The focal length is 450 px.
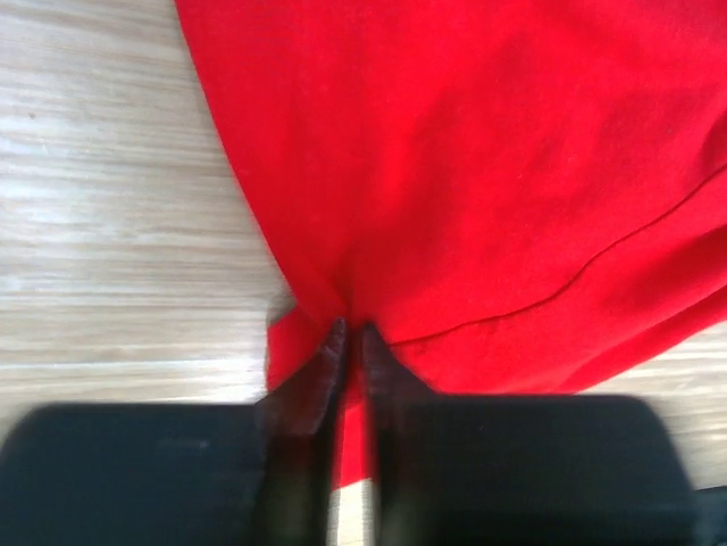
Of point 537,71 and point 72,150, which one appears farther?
point 537,71

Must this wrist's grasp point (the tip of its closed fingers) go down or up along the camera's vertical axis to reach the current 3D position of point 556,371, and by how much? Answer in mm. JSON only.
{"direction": "down", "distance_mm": 26}

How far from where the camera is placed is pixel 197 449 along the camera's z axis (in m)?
0.031

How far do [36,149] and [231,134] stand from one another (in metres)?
0.050

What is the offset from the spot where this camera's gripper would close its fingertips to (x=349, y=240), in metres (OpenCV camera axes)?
(-0.002, -0.030, 0.001)

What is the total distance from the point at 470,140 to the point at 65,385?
0.523ft

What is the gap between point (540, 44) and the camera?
0.445 ft

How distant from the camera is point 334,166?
0.138m

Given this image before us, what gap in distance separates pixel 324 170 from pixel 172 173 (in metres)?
0.045

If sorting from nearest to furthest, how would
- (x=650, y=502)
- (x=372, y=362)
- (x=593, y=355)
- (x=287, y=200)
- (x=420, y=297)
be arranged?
(x=650, y=502) → (x=372, y=362) → (x=287, y=200) → (x=420, y=297) → (x=593, y=355)

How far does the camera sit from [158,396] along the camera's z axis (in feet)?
0.535

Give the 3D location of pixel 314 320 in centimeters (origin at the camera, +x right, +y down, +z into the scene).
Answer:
(-1.8, 1.6, 15.9)

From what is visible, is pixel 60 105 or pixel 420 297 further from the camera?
pixel 420 297

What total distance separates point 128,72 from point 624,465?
13.3 centimetres

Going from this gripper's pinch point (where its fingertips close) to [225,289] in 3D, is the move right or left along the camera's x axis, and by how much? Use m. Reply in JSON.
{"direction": "left", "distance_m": 0.044}

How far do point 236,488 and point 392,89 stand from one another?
0.124m

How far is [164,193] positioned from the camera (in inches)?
5.15

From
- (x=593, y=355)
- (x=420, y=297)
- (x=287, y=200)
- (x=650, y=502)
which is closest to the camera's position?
(x=650, y=502)

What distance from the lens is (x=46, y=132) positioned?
4.55 inches

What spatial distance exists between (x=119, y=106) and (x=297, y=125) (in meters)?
0.047

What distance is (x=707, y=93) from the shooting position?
6.16 inches

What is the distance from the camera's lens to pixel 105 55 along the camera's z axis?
112 mm

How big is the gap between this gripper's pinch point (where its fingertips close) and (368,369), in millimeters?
49

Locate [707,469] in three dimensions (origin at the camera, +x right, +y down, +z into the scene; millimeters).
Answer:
(246, 139, 317)

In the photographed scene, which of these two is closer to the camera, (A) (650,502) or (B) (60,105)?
(A) (650,502)

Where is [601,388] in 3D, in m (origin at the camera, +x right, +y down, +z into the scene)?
(0.126, 0.060, 0.236)

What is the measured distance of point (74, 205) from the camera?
0.126 m
